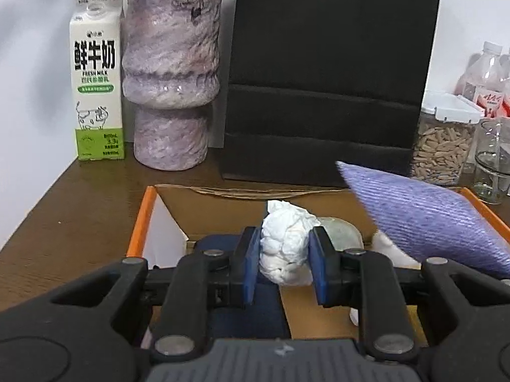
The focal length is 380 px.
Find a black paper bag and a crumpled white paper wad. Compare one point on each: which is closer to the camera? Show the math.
Black paper bag: at (329, 59), depth ≈ 45.5 cm
Crumpled white paper wad: at (286, 245), depth ≈ 13.6 cm
Compare the depths: 13.6 < 45.5
Closer to the camera: crumpled white paper wad
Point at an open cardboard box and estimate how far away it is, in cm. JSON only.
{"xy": [139, 230], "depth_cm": 26.1}
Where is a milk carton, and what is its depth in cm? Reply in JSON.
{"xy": [98, 77], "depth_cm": 45.7}
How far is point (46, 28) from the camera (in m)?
0.51
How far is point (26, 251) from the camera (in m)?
0.31
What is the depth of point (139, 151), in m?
0.50
